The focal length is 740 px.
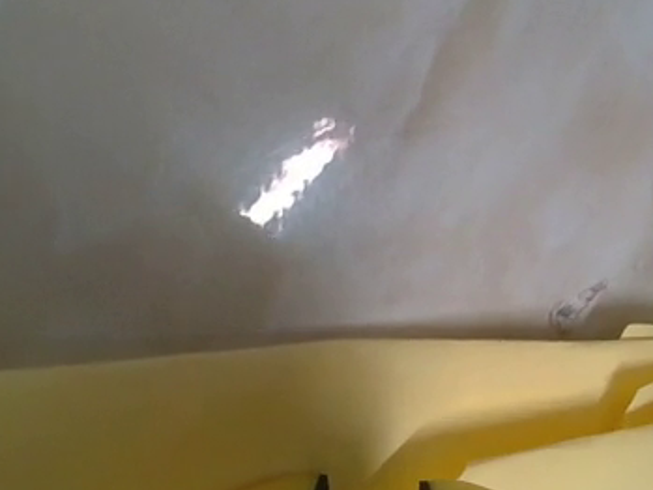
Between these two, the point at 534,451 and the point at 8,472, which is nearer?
the point at 8,472

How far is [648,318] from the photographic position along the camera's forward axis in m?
0.122

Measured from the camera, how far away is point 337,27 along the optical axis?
0.076m

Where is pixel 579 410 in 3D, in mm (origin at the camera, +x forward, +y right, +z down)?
(114, 40, 26)

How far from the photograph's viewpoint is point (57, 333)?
0.073 metres

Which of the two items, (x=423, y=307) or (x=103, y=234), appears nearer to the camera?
(x=103, y=234)

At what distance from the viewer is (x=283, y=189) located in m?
0.080

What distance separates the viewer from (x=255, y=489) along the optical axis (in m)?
0.086

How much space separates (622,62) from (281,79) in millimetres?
51

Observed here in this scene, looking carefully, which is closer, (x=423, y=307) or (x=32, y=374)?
(x=32, y=374)

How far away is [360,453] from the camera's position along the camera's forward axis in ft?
0.312

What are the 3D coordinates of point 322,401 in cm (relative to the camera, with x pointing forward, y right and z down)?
(8.9, 0.0, 1.9)

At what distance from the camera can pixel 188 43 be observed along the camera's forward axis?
70 millimetres

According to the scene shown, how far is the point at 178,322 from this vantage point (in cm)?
7.9

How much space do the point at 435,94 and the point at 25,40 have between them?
44 mm

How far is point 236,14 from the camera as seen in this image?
71 millimetres

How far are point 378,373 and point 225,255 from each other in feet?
0.087

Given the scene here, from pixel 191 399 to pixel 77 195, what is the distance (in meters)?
0.026

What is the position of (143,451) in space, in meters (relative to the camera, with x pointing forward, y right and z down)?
(0.080, -0.020, 0.022)

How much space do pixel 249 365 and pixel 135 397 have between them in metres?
0.013

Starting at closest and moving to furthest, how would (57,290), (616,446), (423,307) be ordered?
(57,290), (423,307), (616,446)

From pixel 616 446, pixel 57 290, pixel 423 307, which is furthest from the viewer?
pixel 616 446
